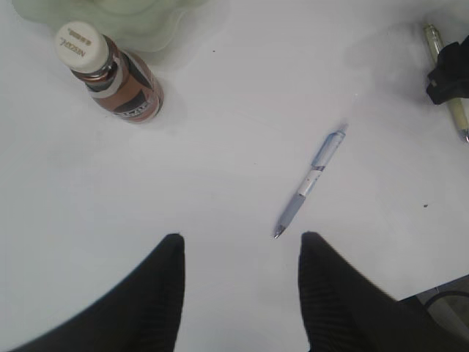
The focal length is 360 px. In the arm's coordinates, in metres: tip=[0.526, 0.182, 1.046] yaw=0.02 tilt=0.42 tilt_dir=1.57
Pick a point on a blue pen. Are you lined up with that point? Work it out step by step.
Blue pen: at (311, 181)
Spot straight below the gripper: (235, 205)
Offset right in the picture ≈ 0.083 m
Offset up in the picture ≈ 0.028 m
Picture right, in the arm's axes = (cos(yaw), sin(yaw)) = (cos(0.02), sin(0.02)) = (1.000, 0.020)
Picture up, in the arm's axes = (-sin(yaw), cos(yaw)) = (-0.020, 1.000)
Move = offset right · picture right + offset up · picture up = 0.083 · (1.000, 0.020) + 0.028 · (-0.020, 1.000) = (0.082, 0.030) m
Goal = tip + move = (0.526, 0.182) + (0.082, 0.030) = (0.608, 0.212) m
Distance to move = √(0.082² + 0.030²) = 0.087 m
Lined up (within 0.02 m)? 0.087 ≥ 0.02, so no
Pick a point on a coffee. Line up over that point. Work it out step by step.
Coffee: at (123, 82)
Spot straight below the gripper: (235, 205)
Offset right in the picture ≈ -0.094 m
Offset up in the picture ≈ 0.106 m
Picture right, in the arm's axes = (cos(yaw), sin(yaw)) = (cos(0.02), sin(0.02)) = (1.000, 0.020)
Picture up, in the arm's axes = (-sin(yaw), cos(yaw)) = (-0.020, 1.000)
Move = offset right · picture right + offset up · picture up = -0.094 · (1.000, 0.020) + 0.106 · (-0.020, 1.000) = (-0.096, 0.104) m
Goal = tip + move = (0.526, 0.182) + (-0.096, 0.104) = (0.430, 0.286) m
Distance to move = √((-0.096)² + 0.104²) = 0.142 m
Lined up already (within 0.02 m)? 0.142 ≥ 0.02, so no
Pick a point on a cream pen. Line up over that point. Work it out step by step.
Cream pen: at (434, 41)
Spot straight below the gripper: (235, 205)
Offset right in the picture ≈ 0.223 m
Offset up in the picture ≈ 0.189 m
Picture right, in the arm's axes = (cos(yaw), sin(yaw)) = (cos(0.02), sin(0.02)) = (1.000, 0.020)
Picture up, in the arm's axes = (-sin(yaw), cos(yaw)) = (-0.020, 1.000)
Move = offset right · picture right + offset up · picture up = 0.223 · (1.000, 0.020) + 0.189 · (-0.020, 1.000) = (0.219, 0.193) m
Goal = tip + move = (0.526, 0.182) + (0.219, 0.193) = (0.745, 0.375) m
Distance to move = √(0.219² + 0.193²) = 0.292 m
Lined up already (within 0.02 m)? 0.292 ≥ 0.02, so no
